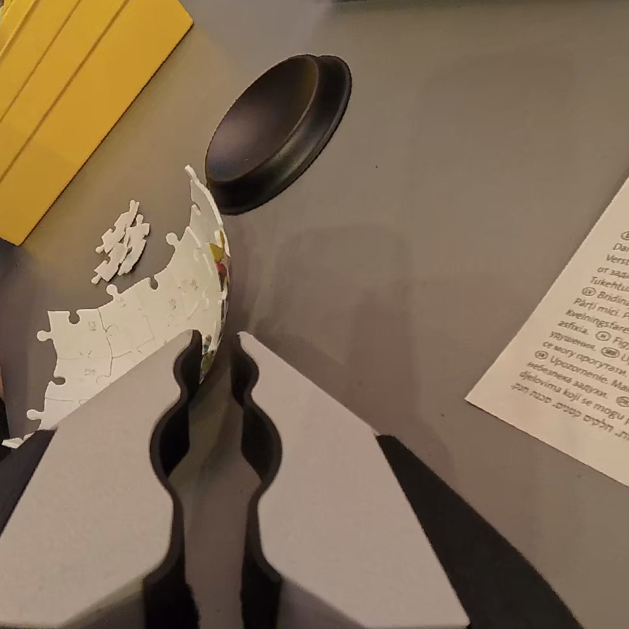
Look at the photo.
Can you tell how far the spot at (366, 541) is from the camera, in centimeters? Maybe 7.3cm.
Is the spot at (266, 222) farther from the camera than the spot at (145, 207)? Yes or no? No.
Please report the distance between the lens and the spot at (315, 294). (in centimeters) Depth: 20.4cm.
